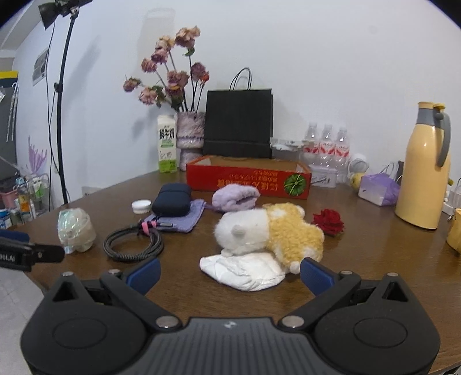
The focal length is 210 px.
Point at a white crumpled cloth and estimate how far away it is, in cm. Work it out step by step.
Position in the image: (245, 270)
Edges: (202, 272), (285, 272)
Apparent size = 285 - 202 = 83 px
Physical size ≈ 9.6 cm
Depth = focal length * physical size / apparent size = 210 * 9.6 / 83 = 24.3 cm
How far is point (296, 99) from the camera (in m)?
0.737
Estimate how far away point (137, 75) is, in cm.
87.6
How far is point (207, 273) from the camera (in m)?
0.237
